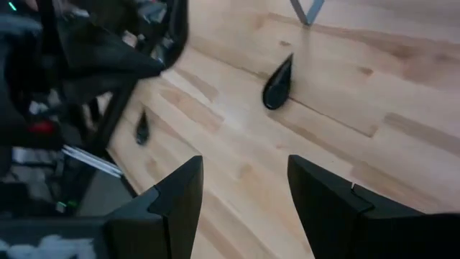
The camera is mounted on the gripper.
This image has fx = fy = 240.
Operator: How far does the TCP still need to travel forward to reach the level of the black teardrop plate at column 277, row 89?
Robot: About 29.9 centimetres.
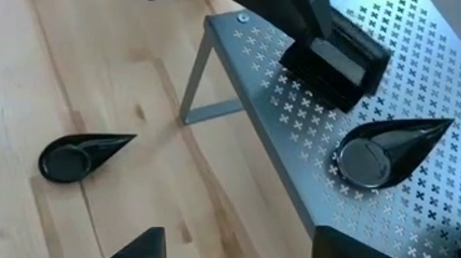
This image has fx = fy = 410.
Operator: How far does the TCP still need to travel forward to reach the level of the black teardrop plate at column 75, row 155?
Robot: About 28.8 centimetres.
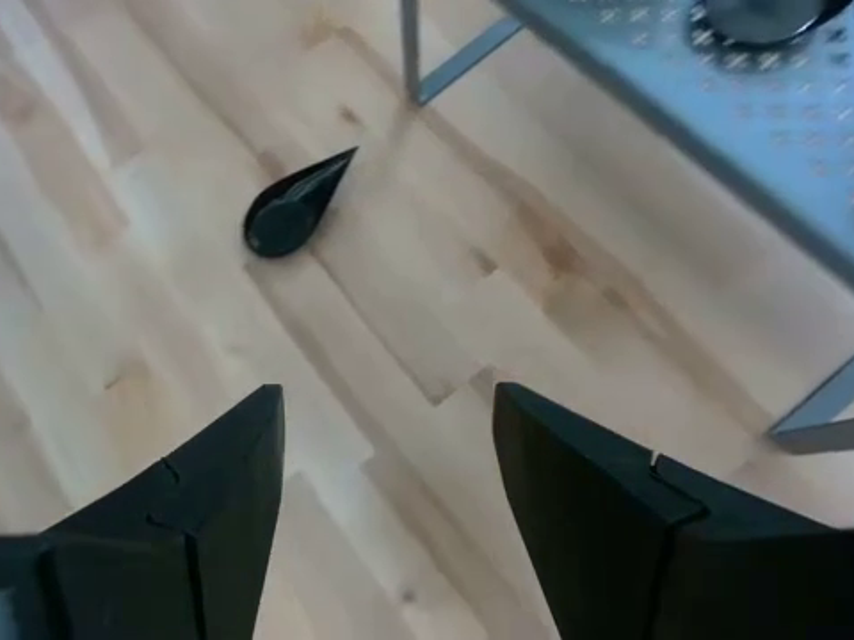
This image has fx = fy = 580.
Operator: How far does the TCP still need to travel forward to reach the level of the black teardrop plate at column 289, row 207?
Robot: About 29.4 centimetres.
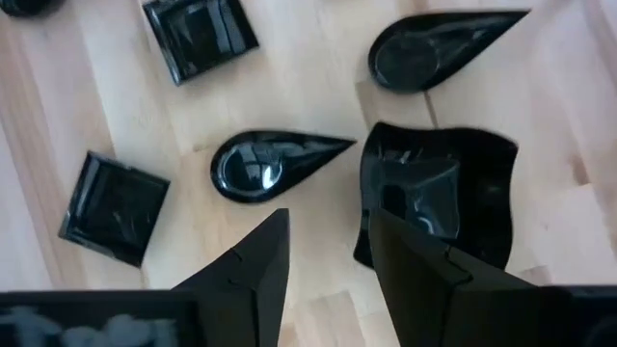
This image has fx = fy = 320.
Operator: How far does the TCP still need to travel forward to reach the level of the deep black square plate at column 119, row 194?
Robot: About 10.1 centimetres.
